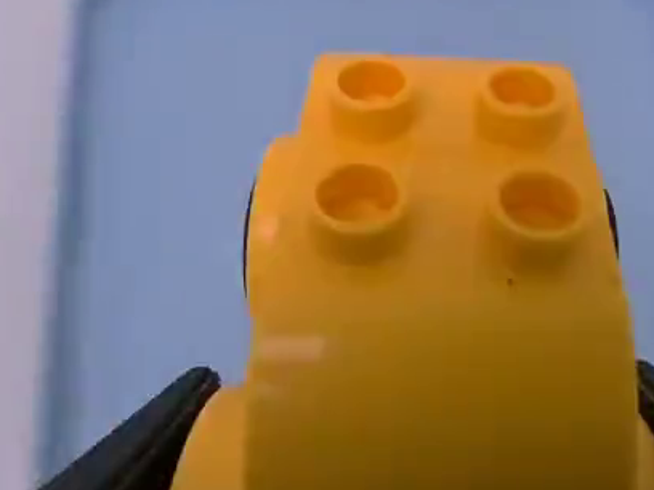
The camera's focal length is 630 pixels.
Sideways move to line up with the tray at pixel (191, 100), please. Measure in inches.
left: 3.8 in
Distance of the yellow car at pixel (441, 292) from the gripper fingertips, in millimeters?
41 mm
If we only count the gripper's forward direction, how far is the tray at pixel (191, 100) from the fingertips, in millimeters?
177 mm
